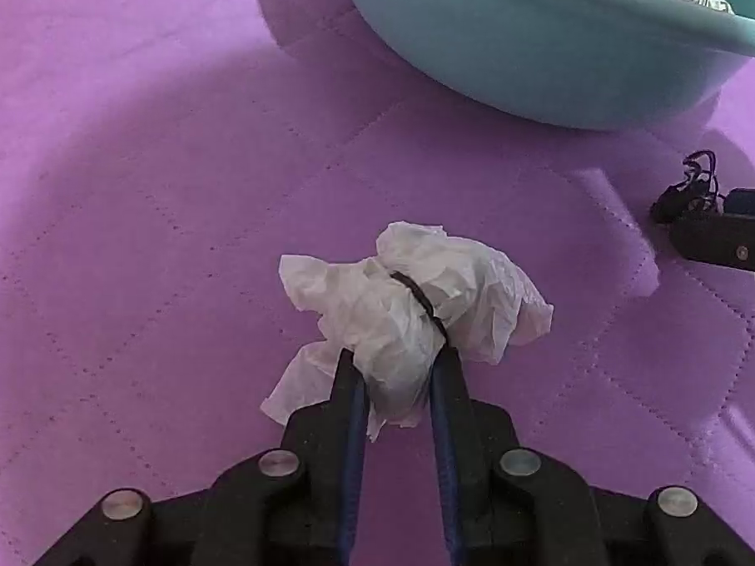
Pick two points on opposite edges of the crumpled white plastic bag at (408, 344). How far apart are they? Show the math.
Actual span ≈ 5.0 cm
Endpoints: (399, 426), (423, 225)
Span in pixels = √((423 − 399)² + (426 − 225)²) = 202 px
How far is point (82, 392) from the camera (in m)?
0.138
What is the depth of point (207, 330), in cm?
15.5
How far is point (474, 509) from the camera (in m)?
0.072
